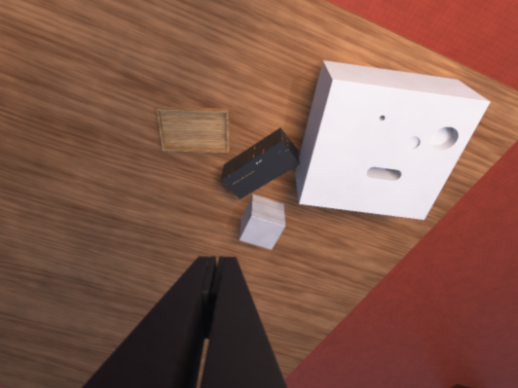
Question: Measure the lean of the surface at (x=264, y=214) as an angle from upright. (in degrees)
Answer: 1

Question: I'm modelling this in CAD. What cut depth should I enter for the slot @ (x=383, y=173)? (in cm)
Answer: 2.3

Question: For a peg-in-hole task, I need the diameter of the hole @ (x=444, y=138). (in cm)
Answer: 3.0

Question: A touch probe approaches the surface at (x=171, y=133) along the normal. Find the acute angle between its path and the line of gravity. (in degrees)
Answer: 0

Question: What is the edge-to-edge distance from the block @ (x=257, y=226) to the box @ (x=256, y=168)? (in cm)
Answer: 2.6

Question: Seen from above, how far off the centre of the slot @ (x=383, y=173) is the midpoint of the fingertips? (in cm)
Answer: 20.7

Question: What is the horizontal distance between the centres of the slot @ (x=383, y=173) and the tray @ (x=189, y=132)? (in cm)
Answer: 23.8

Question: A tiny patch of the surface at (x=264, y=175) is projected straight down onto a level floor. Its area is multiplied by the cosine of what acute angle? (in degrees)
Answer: 0

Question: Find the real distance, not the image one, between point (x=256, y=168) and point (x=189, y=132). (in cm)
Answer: 10.5

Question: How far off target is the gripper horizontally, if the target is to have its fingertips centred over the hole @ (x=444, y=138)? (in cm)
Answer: 23.0

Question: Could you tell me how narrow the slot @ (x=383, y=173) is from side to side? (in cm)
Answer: 1.6

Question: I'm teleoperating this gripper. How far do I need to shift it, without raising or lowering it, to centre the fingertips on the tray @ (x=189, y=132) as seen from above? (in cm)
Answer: 13.7

